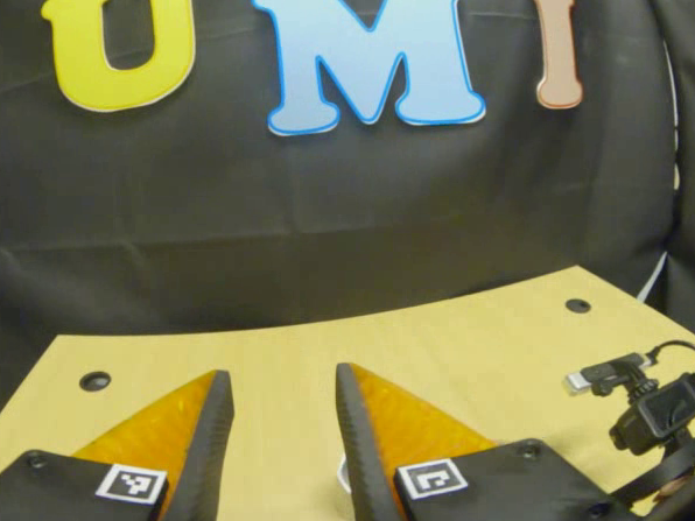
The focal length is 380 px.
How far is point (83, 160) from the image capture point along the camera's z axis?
553 mm

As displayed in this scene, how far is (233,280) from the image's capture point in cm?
68.7

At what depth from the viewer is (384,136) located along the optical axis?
64.8 cm

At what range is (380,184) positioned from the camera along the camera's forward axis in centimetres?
67.7

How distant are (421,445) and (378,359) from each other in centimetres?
55.5

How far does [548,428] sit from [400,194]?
0.528 metres

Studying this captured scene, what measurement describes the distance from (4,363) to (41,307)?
288mm

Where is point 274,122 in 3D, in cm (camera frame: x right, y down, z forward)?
(-12.3, -27.3, 60.3)

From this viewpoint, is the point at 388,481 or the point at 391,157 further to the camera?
the point at 391,157

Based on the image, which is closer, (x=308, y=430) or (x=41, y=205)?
(x=308, y=430)

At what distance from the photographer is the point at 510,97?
2.126ft

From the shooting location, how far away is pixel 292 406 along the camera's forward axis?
0.518 meters

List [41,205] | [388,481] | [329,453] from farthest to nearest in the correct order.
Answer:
[41,205] → [329,453] → [388,481]

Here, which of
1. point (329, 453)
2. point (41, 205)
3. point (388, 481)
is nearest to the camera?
point (388, 481)

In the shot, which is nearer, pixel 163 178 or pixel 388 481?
pixel 388 481

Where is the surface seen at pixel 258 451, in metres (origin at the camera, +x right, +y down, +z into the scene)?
(-0.103, 0.291, 0.427)

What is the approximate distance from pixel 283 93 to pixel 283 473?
26.22 inches

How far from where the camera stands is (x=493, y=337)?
66.4cm

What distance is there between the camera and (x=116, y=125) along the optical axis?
546 millimetres

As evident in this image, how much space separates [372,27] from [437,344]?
66.6 cm

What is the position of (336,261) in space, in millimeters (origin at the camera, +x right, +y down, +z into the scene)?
(-21, 3, 712)

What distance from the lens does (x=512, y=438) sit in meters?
0.424

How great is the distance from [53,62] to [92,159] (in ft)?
0.854
